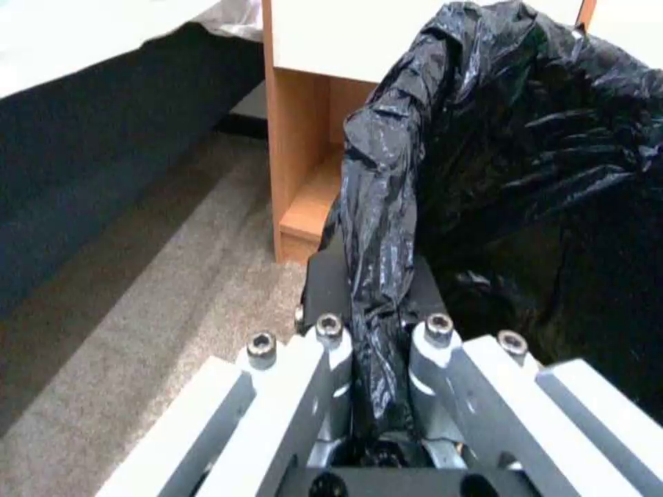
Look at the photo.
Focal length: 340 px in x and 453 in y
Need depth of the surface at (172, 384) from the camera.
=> 48.3cm from the camera.
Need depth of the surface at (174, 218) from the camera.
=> 73.7cm from the camera.
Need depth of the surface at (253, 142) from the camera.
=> 99.0cm from the camera.
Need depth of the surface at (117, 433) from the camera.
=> 43.5cm from the camera.
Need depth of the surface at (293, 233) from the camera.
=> 62.2cm from the camera.
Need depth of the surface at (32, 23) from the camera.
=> 21.5cm from the camera.
